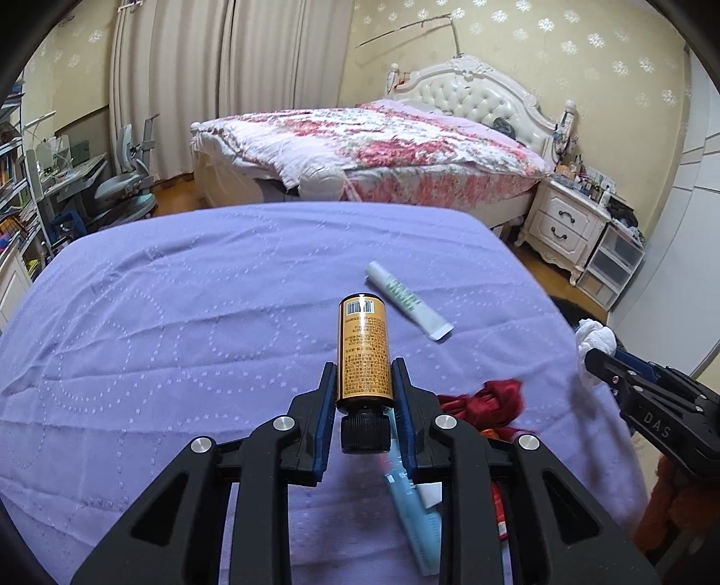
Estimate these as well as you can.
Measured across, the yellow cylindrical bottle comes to 0.021 meters.
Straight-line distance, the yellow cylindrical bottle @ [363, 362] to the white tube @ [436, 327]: 0.126 meters.
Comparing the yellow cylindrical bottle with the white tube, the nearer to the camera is the yellow cylindrical bottle.
